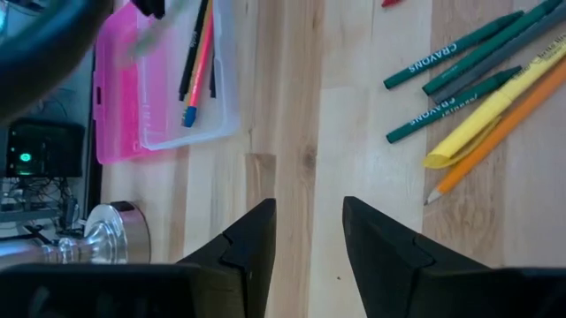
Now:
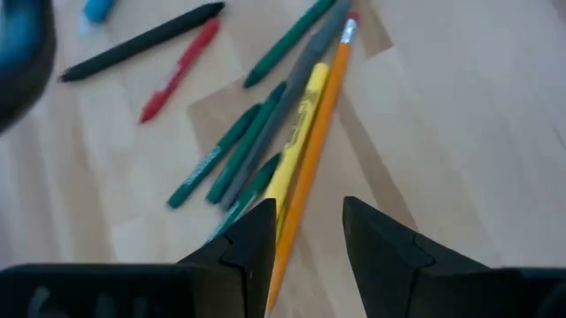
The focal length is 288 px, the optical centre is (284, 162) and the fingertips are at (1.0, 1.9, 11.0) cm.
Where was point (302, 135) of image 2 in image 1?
[561, 54]
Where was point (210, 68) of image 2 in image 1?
out of view
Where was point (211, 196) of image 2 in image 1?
[426, 88]
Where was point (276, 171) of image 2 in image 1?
[510, 81]
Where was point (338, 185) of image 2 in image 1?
out of view
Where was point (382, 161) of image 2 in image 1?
out of view
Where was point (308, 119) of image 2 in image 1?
out of view
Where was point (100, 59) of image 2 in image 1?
out of view
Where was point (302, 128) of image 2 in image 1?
[563, 46]
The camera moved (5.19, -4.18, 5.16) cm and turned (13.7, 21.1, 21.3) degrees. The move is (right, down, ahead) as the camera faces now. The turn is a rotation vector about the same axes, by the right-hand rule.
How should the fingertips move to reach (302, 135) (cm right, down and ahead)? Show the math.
In image 1: (561, 54)
Lens distortion: small
Corrected for the turn = (561, 54) rotated by (-13.7, -21.1, -21.3) degrees = (366, 88)
Disparity in x = 366 - 302 = 64 px
Pixels from centre = 366 - 284 = 82 px
Depth = (focal length · move right - pixels from centre · move ahead) / disparity = (288 · 5.19 - 82 · 5.16) / 64 = (1494.72 - 423.12) / 64 = 1071.6 / 64 = 16.7 cm
Right of the camera = (x - centre x) · depth / focal length = (302 - 284) · 16.7 / 288 = 1.0 cm
Down from the camera = (y - centre y) · depth / focal length = (135 - 162) · 16.7 / 288 = -1.6 cm
Offset = (right, down, depth) - fingertips = (1.0, -1.6, 16.7) - (1.0, 1.9, 11.0) = (0.0, -3.5, 5.7) cm
Would closing now pinch that exact spot? no
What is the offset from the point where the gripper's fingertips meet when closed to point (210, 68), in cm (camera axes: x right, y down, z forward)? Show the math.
In image 1: out of view, so can't triangulate
Estimated depth ≈ 19.2 cm
Right of the camera = (x - centre x) · depth / focal length = (210 - 284) · 19.2 / 288 = -4.9 cm
Down from the camera = (y - centre y) · depth / focal length = (68 - 162) · 19.2 / 288 = -6.3 cm
Offset = (right, down, depth) - fingertips = (-4.9, -6.3, 19.2) - (1.0, 1.9, 11.0) = (-5.9, -8.2, 8.2) cm
Would closing now pinch that exact spot? no
